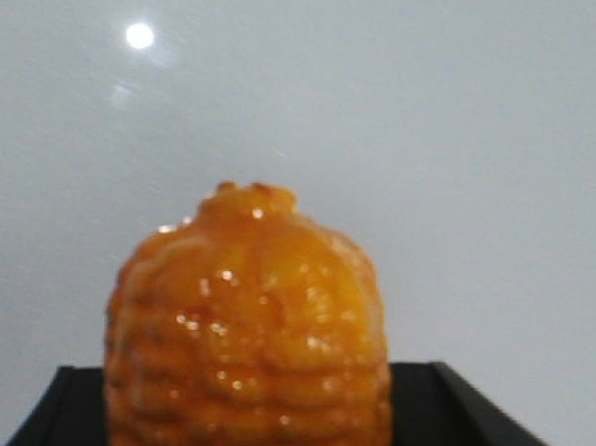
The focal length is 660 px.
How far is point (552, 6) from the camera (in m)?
0.264
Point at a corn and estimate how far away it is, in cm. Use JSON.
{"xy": [247, 382], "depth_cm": 8.3}
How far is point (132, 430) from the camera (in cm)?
8.8
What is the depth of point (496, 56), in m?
0.258
